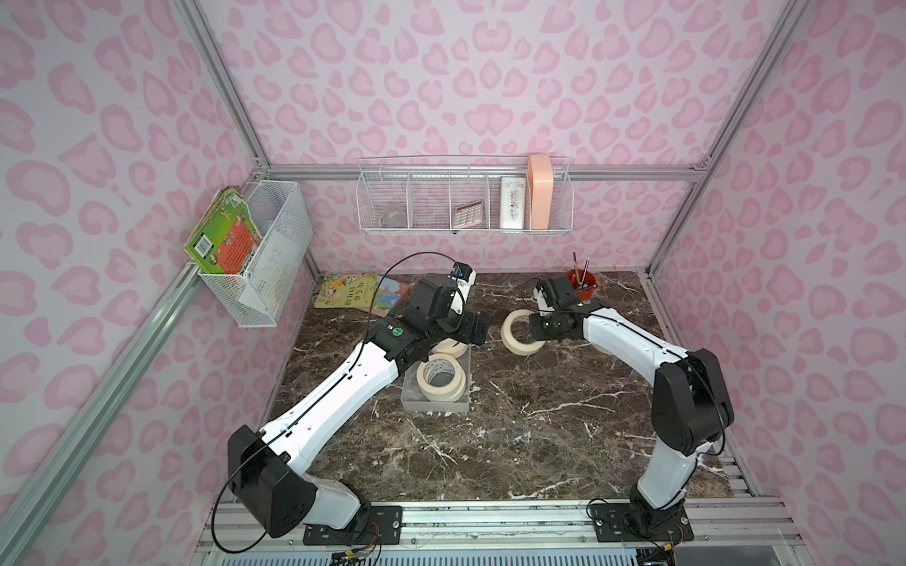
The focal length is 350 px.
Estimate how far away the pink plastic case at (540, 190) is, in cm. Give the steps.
Edges: (540, 153), (540, 228)
Real span ~ 18.2 cm
Span in pixels = 228 - 153 = 75 px
Distance from the camera = focal length * real span / span in pixels = 350 * 18.2 / 75 = 84.9 cm
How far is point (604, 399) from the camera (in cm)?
93.6
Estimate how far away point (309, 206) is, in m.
1.076
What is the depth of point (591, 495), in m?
0.788
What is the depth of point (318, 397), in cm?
45.5
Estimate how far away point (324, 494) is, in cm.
53.1
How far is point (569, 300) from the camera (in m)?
0.743
